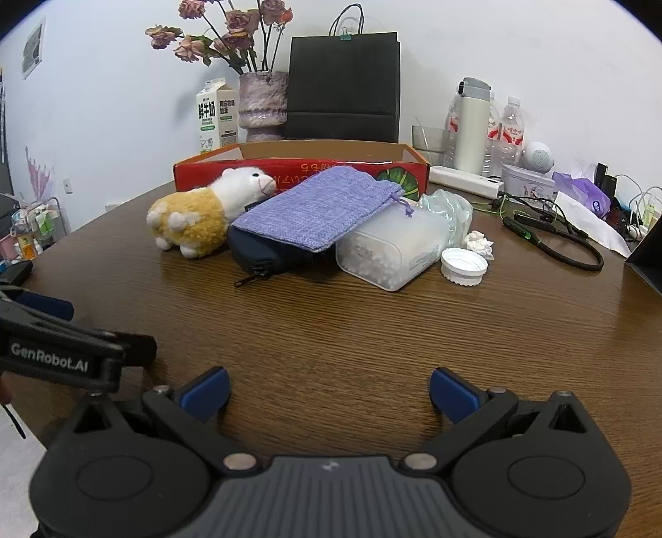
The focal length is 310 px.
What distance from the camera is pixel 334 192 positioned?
25.8 centimetres

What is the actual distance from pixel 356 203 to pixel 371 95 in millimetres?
471

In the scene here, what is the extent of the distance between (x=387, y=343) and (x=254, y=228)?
0.420 ft

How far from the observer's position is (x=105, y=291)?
22.6 cm

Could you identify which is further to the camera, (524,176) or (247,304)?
(524,176)

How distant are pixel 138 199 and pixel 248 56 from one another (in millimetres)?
422

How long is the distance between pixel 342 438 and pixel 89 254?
37.6cm

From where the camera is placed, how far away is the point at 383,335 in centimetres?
18.7

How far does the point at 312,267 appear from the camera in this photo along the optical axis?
0.254 m

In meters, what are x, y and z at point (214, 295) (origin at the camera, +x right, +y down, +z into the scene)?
(-0.089, -0.002, 0.221)

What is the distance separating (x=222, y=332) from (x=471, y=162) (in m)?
0.581

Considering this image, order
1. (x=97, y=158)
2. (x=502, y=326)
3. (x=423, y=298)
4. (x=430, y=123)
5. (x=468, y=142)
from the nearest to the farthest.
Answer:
(x=502, y=326)
(x=423, y=298)
(x=468, y=142)
(x=430, y=123)
(x=97, y=158)

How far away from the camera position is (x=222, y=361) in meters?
0.166

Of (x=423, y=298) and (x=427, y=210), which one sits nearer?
(x=423, y=298)

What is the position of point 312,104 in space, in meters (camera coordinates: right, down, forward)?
(-0.045, -0.436, 0.595)

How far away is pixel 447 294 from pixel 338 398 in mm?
129

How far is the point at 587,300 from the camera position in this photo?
8.79 inches

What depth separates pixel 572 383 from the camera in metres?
0.145

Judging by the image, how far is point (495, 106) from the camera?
551 mm

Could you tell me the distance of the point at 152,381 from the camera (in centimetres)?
14.9

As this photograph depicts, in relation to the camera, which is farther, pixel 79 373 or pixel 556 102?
pixel 556 102

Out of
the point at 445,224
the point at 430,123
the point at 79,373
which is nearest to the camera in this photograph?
the point at 79,373

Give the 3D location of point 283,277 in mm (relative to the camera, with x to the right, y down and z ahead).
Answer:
(-39, -16, 241)
